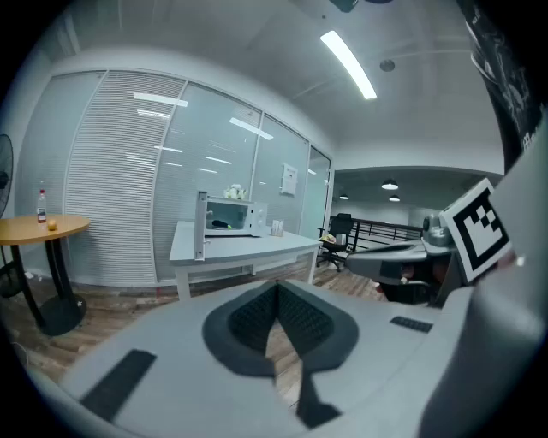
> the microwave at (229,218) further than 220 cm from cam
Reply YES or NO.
NO
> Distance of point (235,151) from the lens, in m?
Depth: 1.43 m.
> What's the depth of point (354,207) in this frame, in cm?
Roughly 402 cm.
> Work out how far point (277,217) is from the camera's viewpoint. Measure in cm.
Its depth is about 198 cm.
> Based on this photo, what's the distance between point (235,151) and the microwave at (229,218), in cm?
The distance is about 90 cm.
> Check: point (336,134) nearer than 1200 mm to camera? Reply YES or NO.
NO
